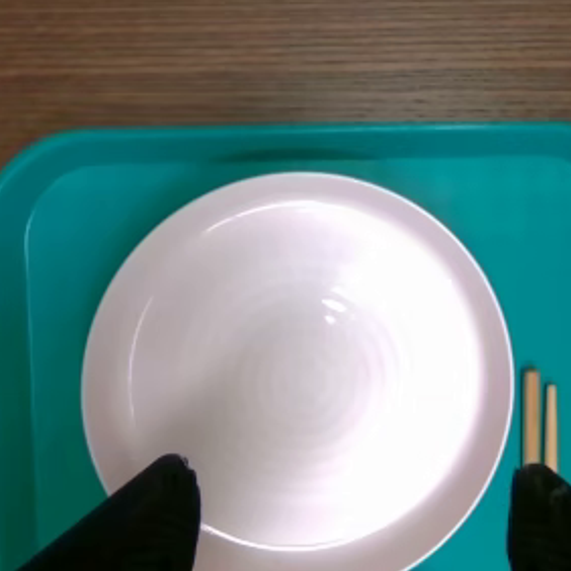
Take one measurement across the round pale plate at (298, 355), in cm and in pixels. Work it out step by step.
True size ≈ 18.5 cm
Edge pixels: (149, 235), (453, 532)
Size in the image = sqrt((453 - 149)^2 + (532 - 235)^2) = 425 px
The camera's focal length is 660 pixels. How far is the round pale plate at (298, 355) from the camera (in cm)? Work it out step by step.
Distance from the camera = focal length * true size / size in the image = 660 * 18.5 / 425 = 28.7 cm
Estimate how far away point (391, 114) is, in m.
0.310
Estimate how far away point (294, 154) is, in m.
0.300
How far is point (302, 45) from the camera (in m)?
0.305
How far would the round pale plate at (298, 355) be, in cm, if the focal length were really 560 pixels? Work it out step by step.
Distance from the camera = focal length * true size / size in the image = 560 * 18.5 / 425 = 24.4 cm
